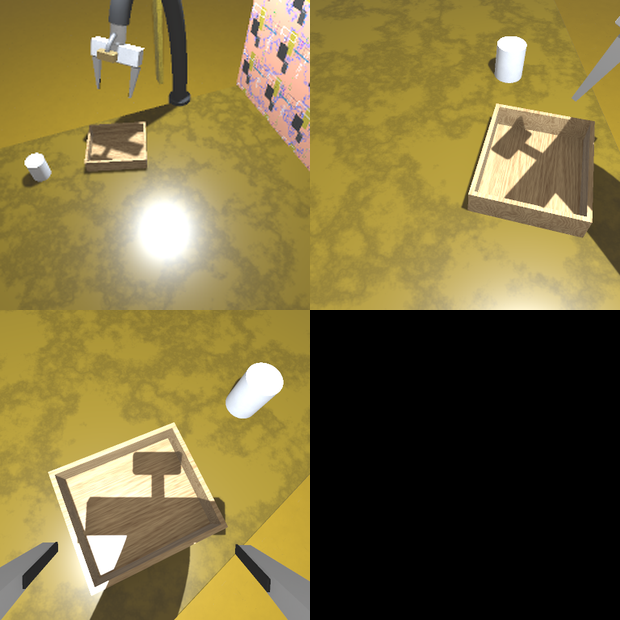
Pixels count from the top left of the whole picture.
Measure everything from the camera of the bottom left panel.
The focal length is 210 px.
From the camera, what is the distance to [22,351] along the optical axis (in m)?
0.403

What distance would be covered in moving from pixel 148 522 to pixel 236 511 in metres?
0.153

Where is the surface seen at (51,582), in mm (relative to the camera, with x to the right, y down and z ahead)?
(-156, 176, 310)

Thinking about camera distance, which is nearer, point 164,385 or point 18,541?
point 18,541

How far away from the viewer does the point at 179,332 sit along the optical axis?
17.68 inches

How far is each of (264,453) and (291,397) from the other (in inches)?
5.55

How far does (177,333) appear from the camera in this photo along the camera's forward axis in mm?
448

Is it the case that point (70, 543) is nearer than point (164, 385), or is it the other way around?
point (70, 543)

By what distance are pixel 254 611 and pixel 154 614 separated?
0.919m

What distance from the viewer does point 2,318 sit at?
1.368ft

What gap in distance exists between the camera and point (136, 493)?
35.3 centimetres

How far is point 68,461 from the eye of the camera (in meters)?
0.358

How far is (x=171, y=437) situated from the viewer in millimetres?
363

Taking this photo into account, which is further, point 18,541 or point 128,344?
point 128,344

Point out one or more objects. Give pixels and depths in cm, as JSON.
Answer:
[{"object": "cylinder", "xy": [254, 390], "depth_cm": 33.8}, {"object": "tray", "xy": [134, 506], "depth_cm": 34.8}]

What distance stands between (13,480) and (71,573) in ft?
0.587

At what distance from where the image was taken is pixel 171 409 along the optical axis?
0.402m

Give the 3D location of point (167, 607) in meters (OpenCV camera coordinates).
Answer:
(0.018, 0.215, 0.318)
